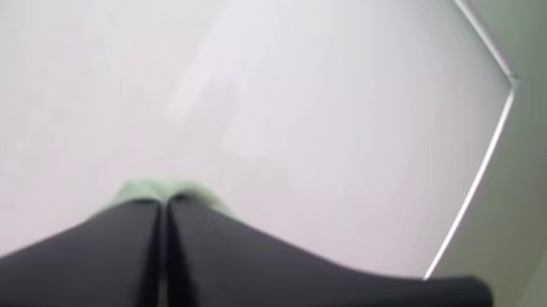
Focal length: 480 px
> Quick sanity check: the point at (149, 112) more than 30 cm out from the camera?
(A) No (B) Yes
B
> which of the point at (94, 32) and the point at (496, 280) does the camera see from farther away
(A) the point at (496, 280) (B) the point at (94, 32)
A
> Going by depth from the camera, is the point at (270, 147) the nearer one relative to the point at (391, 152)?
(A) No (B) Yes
B
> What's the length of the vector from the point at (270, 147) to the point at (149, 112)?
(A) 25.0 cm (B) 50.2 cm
A
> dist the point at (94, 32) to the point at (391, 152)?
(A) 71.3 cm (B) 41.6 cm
A
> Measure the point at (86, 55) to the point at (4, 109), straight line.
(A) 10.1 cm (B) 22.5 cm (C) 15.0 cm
C
